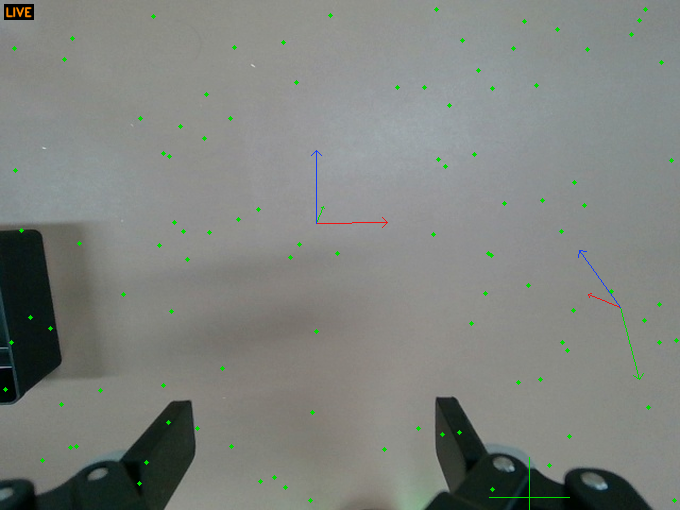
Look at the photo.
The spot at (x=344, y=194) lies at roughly 24.0 inches from the camera.
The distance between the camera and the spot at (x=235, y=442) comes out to 26.9 inches.
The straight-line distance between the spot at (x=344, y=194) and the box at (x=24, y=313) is 19.1 inches.
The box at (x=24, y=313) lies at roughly 22.7 inches from the camera.
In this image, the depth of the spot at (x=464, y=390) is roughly 26.0 inches.
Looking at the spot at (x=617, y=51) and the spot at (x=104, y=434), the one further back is the spot at (x=104, y=434).
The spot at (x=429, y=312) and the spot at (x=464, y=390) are 5.7 inches apart.
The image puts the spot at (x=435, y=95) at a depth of 23.0 inches.
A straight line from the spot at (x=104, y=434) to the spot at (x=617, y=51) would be 38.8 inches long.
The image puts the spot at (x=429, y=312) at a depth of 25.2 inches.
